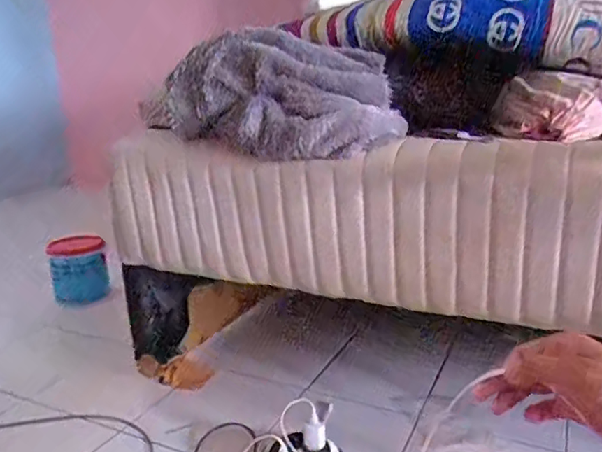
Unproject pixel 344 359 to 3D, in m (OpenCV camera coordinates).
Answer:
(0.114, 0.351, 1.413)

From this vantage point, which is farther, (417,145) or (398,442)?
(398,442)

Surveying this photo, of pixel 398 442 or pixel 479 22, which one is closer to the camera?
pixel 479 22

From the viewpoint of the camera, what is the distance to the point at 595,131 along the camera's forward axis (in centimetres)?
92.5

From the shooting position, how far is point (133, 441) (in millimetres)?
1202

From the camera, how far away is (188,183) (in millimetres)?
1118

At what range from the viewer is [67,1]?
1.471 m

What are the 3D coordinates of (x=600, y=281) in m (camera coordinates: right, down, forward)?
(0.611, 0.114, 1.070)

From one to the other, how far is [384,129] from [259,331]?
2.497 ft

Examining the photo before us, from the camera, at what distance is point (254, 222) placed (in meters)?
1.067

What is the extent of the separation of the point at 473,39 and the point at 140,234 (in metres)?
0.792

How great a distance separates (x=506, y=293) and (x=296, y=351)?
2.290 ft

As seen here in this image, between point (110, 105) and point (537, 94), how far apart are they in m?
1.195

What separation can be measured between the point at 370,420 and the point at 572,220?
26.08 inches

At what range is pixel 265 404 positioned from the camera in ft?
4.426

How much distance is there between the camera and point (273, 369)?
142.6 cm

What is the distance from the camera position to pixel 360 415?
129.9 centimetres

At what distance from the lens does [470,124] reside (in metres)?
1.206

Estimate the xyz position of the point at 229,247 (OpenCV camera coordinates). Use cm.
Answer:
(-14.5, 4.4, 111.2)

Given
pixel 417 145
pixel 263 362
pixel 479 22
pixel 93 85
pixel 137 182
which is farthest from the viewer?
pixel 93 85

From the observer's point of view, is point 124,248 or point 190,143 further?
point 124,248

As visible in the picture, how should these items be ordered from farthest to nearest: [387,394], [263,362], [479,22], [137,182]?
[263,362] → [387,394] → [137,182] → [479,22]

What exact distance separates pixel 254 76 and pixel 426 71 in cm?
40.9
